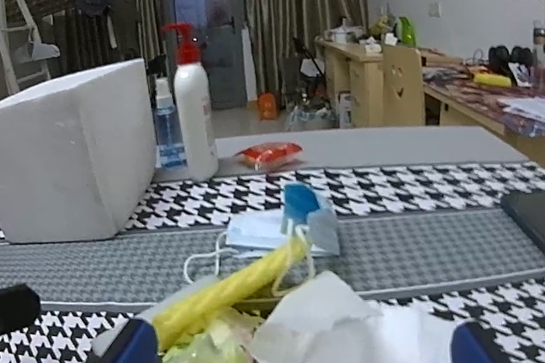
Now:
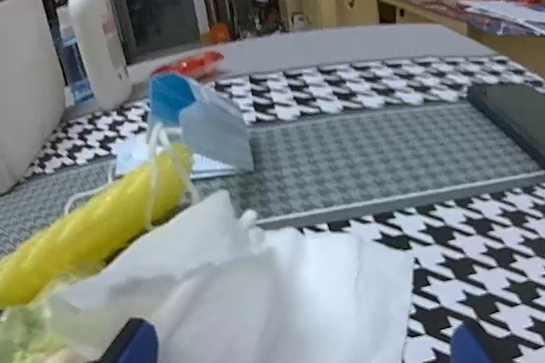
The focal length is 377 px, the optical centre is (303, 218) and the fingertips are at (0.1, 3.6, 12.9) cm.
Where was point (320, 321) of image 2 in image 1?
[395, 361]
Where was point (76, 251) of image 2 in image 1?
[230, 302]
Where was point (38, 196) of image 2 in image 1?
[145, 248]
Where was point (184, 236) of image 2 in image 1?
[312, 301]
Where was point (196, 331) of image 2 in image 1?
[317, 362]
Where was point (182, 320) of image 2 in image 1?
[309, 355]
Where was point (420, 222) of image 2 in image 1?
[461, 302]
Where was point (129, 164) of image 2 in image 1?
[239, 237]
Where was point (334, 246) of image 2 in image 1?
[403, 314]
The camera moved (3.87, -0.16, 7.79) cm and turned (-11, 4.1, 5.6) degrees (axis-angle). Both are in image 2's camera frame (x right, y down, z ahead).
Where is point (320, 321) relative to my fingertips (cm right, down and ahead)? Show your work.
Match in image 1: (395, 361)
Lens distortion: too large to triangulate
Depth ≈ 14.4 cm
Right of the camera = (x - centre x) × depth / focal length = (320 - 303) × 14.4 / 377 = 0.6 cm
Down from the camera = (y - centre y) × depth / focal length = (321 - 218) × 14.4 / 377 = 3.9 cm
From the fingertips = (right, down, depth) - fingertips = (0.6, 3.9, 14.4) - (0.1, 3.6, 12.9) = (0.5, 0.3, 1.5) cm
Between the fingers? maybe
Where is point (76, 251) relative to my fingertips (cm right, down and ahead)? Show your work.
Match in image 1: (230, 302)
Lens distortion: too large to triangulate
Depth ≈ 13.2 cm
Right of the camera ≈ -9.2 cm
Down from the camera ≈ 1.3 cm
From the fingertips = (right, down, depth) - fingertips = (-9.2, 1.3, 13.2) - (0.1, 3.6, 12.9) = (-9.3, -2.3, 0.3) cm
Between the fingers? no
